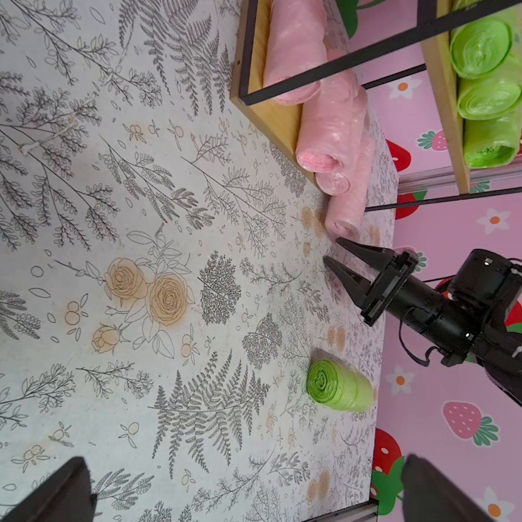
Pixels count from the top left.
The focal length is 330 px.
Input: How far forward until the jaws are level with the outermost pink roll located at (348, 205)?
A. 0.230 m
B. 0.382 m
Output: B.
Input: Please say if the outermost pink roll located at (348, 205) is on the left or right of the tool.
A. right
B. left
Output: A.
